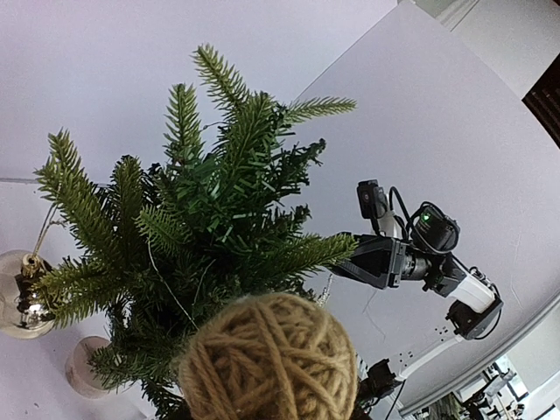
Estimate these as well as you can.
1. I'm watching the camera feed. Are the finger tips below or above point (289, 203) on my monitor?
below
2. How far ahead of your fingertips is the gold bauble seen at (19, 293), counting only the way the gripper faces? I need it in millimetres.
28
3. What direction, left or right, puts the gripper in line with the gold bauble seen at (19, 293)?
left
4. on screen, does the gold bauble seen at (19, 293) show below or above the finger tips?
above
